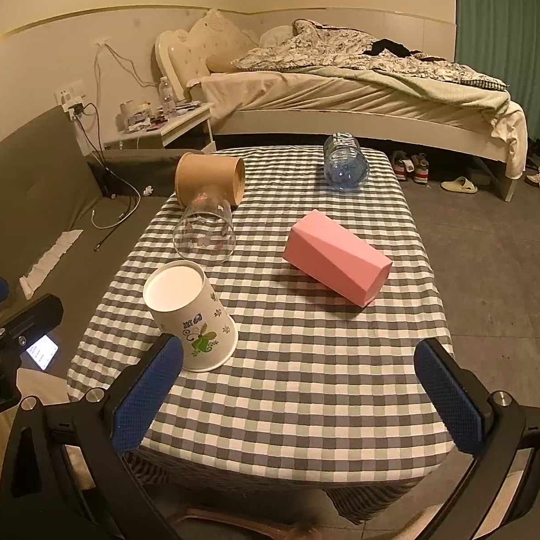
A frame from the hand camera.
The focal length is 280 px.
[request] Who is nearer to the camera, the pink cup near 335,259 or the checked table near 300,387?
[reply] The checked table
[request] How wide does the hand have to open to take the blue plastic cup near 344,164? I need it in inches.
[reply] About 2.7 inches
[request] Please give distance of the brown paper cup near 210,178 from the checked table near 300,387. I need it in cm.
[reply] About 29.1 centimetres
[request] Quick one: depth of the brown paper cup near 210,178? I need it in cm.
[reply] About 36.0 centimetres
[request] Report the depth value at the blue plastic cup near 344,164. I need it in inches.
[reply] About 16.0 inches
